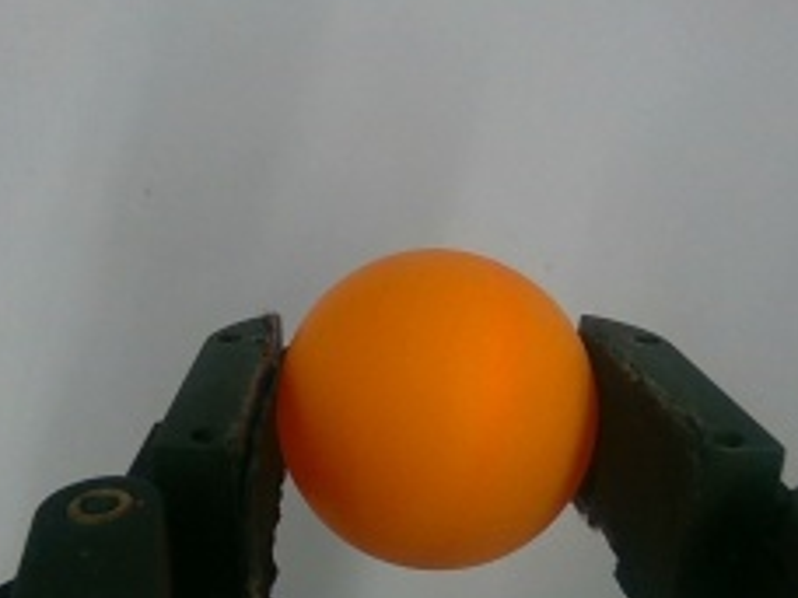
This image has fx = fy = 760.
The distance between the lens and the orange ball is 0.075 m.
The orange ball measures 0.034 m across.
